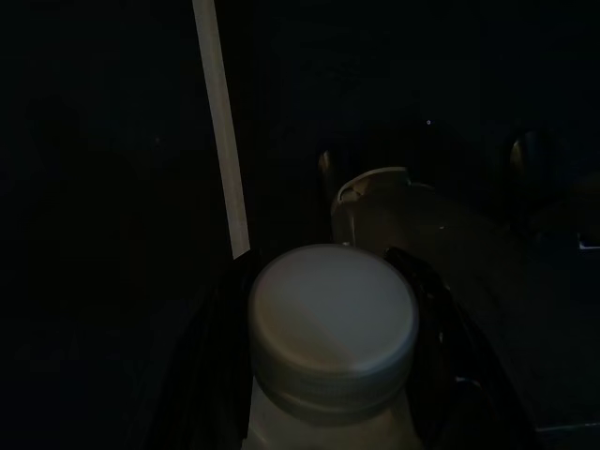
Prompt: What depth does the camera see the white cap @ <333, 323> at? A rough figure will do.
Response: about 7 centimetres

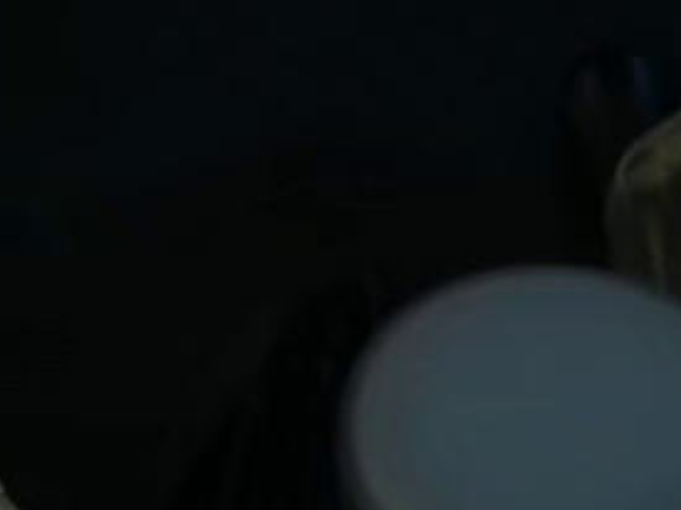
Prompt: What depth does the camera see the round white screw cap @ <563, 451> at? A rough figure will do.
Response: about 7 centimetres

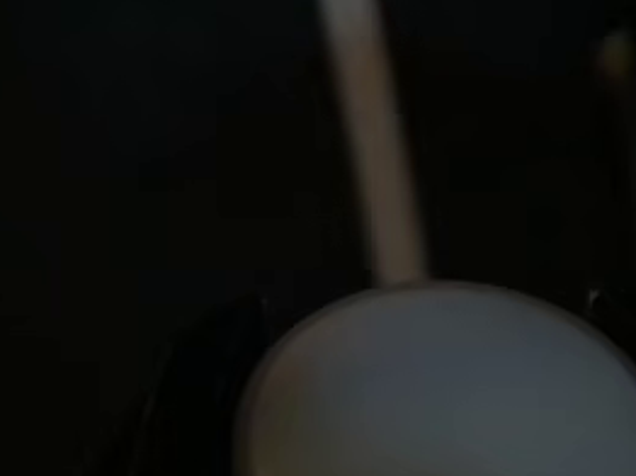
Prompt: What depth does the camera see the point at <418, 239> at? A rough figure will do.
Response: about 59 centimetres

